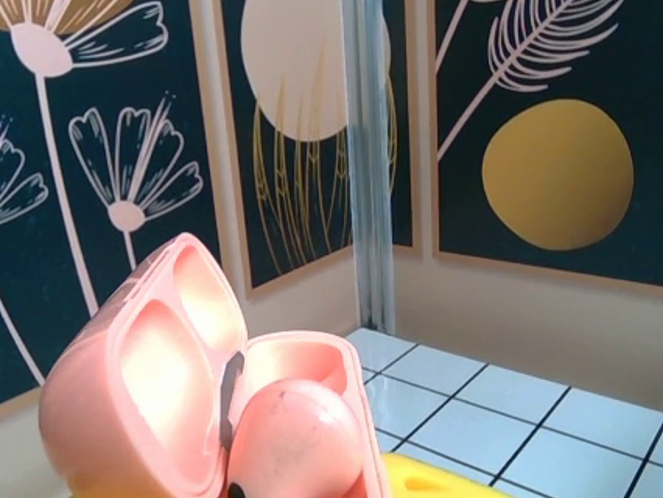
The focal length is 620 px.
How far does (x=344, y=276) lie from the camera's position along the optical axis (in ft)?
2.984

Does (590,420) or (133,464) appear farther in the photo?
(590,420)

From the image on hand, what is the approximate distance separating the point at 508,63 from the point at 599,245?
23.9 centimetres

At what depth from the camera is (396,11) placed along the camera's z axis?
2.657ft

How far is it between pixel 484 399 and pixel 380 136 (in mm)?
379

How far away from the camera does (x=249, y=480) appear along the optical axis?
7.4 centimetres

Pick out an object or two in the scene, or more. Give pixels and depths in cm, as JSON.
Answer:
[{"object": "twin earbud", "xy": [302, 450], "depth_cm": 7.3}]

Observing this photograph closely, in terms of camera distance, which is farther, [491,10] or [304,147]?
[304,147]

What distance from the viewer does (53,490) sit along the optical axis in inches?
22.79

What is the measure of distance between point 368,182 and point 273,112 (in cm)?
19.8

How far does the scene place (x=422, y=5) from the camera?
2.576 feet

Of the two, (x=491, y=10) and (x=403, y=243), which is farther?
(x=403, y=243)

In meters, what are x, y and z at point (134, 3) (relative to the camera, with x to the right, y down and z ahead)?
(-0.189, -0.236, 0.581)

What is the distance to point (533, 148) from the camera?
2.468ft

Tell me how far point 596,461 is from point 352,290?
42.6 centimetres

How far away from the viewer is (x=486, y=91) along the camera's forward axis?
0.767 meters

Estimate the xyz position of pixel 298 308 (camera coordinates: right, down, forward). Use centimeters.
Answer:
(-4.6, 8.1, 83.5)

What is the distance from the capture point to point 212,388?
8.4 centimetres
